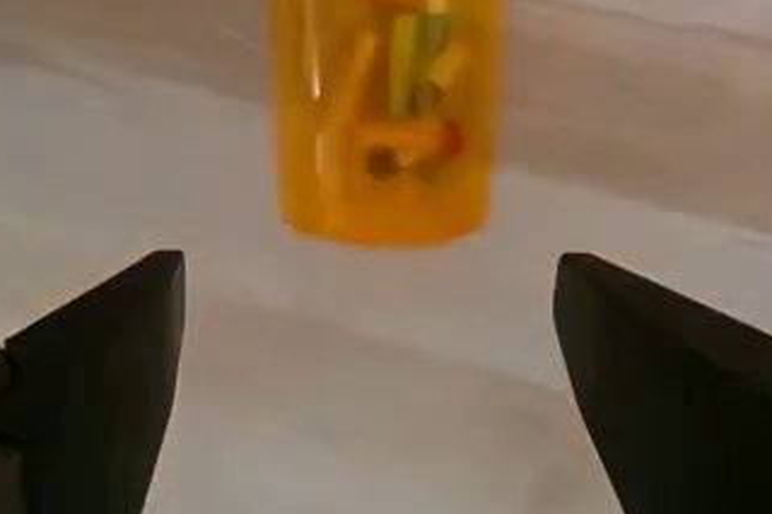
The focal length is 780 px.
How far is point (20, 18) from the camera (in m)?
0.173
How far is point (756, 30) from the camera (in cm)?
14.7
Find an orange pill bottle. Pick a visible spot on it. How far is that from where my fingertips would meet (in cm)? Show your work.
Where the fingertips would meet: at (373, 281), depth ~ 10.9 cm
Orange pill bottle: at (387, 49), depth ~ 14.1 cm
Ahead = object depth - fingertip depth = 14.1 - 10.9 = 3.2 cm
Right of the fingertips ~ 0.6 cm
Down from the fingertips ~ -3.6 cm
Distance = sqrt(ahead**2 + right**2 + down**2) = sqrt(3.2**2 + 0.6**2 + (-3.6)**2) = 4.9 cm
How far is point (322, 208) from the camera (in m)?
0.148
